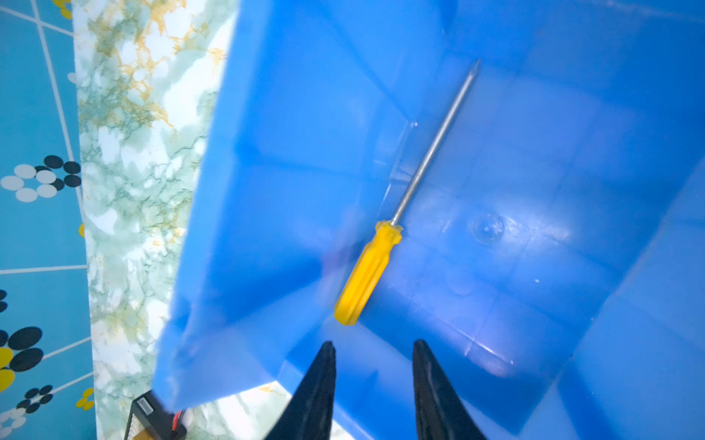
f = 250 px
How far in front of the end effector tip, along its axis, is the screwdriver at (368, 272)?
5.9 centimetres
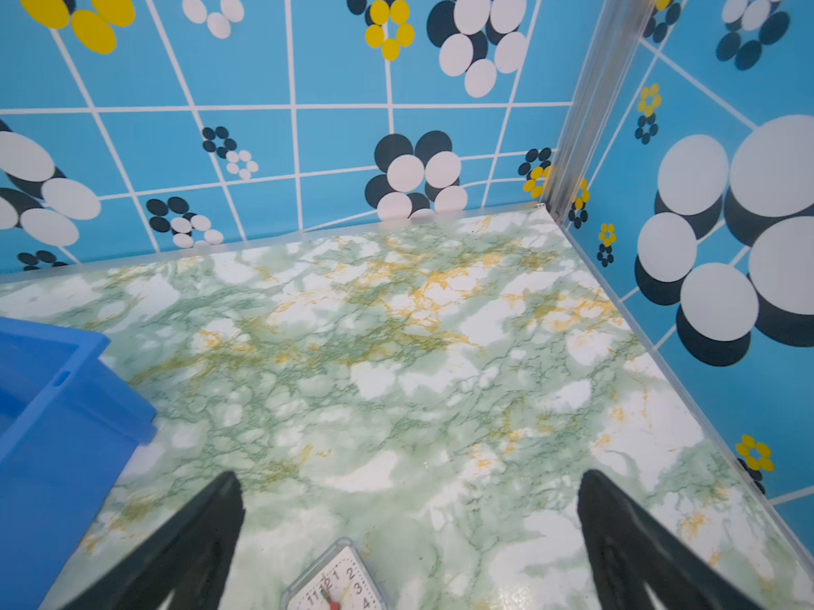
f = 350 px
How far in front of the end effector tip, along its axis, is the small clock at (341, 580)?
7.1 centimetres
